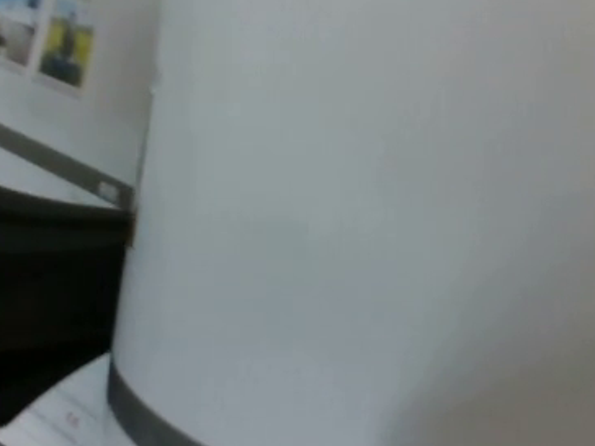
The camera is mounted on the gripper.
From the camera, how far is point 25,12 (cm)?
35.3
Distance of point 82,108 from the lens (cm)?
32.2
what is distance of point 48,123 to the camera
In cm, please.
33.7
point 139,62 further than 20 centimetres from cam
yes
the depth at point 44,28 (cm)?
34.2
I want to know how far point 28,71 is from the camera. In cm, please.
34.8
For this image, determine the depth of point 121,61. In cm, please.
30.6
